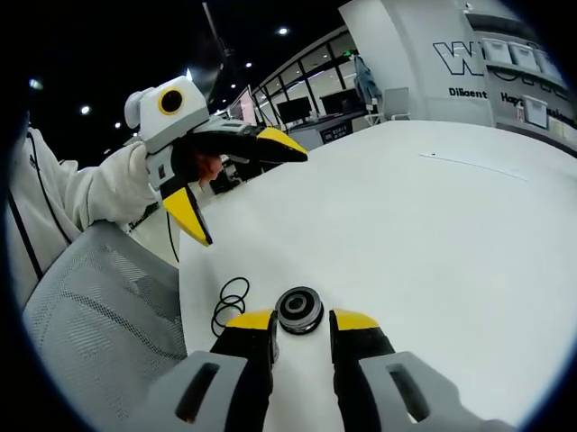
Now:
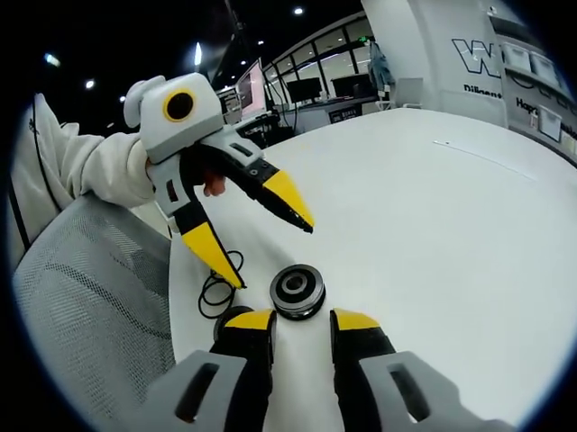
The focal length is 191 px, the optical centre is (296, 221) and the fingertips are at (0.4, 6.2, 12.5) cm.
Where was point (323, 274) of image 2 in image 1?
[320, 294]
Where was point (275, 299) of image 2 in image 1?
[279, 317]
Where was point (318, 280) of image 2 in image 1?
[316, 300]
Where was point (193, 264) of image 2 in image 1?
[201, 289]
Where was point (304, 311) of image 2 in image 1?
[305, 326]
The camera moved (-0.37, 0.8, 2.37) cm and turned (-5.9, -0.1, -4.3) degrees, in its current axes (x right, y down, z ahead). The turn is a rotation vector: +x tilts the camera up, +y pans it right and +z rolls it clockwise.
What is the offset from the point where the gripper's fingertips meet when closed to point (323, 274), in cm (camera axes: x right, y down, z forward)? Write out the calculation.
In image 1: (320, 294)
Lens distortion: small
With the camera's turn undone = (320, 294) rotated by (5.9, 0.1, 4.3) degrees = (315, 274)
Shift in x = 315 − 323 = -8 px, too small to triangulate
Depth by eye ≈ 16.1 cm
Right of the camera = (x − centre x) × depth ÷ focal length = (323 − 296) × 16.1 ÷ 191 = 2.3 cm
Down from the camera = (y − centre y) × depth ÷ focal length = (274 − 221) × 16.1 ÷ 191 = 4.5 cm
Offset = (right, down, depth) − fingertips = (2.3, 4.5, 16.1) − (0.4, 6.2, 12.5) = (1.9, -1.7, 3.6) cm
Between the fingers? no
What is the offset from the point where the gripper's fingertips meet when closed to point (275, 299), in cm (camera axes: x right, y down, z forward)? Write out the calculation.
In image 1: (279, 317)
Lens distortion: small
With the camera's turn undone = (279, 317) rotated by (5.9, 0.1, 4.3) degrees = (274, 292)
Shift in y = 292 − 299 = -7 px, too small to triangulate
Depth by eye ≈ 13.3 cm
Right of the camera ≈ -1.6 cm
Down from the camera ≈ 5.8 cm
Offset = (right, down, depth) − fingertips = (-1.6, 5.8, 13.3) − (0.4, 6.2, 12.5) = (-2.0, -0.4, 0.8) cm
Between the fingers? maybe
